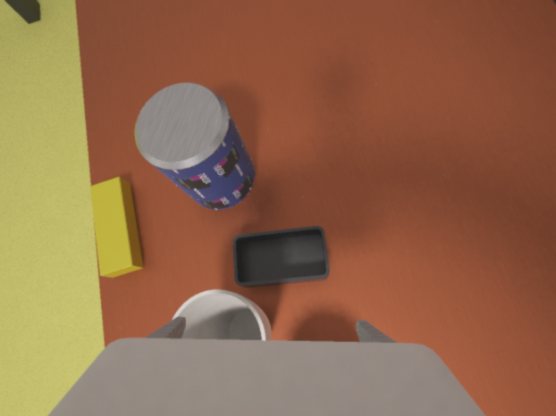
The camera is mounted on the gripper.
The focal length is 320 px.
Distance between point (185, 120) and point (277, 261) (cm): 15
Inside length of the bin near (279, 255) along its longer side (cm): 8
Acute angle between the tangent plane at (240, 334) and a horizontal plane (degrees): 0
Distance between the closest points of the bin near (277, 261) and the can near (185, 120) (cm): 4
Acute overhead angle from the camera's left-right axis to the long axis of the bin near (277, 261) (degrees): 5
